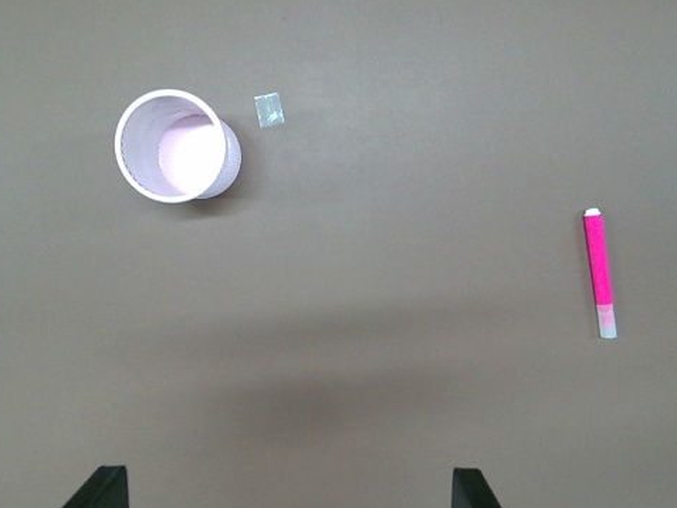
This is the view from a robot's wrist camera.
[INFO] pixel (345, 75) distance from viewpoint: 0.529 m
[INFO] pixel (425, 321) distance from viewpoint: 0.563 m
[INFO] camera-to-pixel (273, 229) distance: 0.547 m
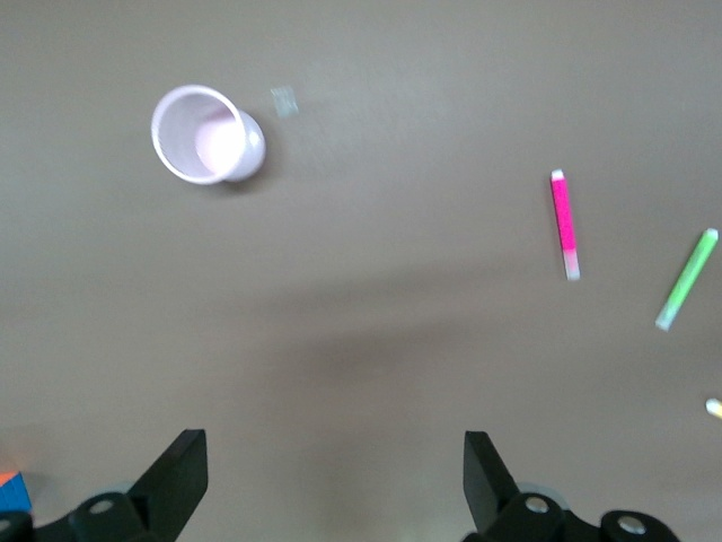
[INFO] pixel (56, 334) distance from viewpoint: 0.569 m
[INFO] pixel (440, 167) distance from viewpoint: 0.517 m
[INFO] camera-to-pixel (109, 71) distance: 0.489 m
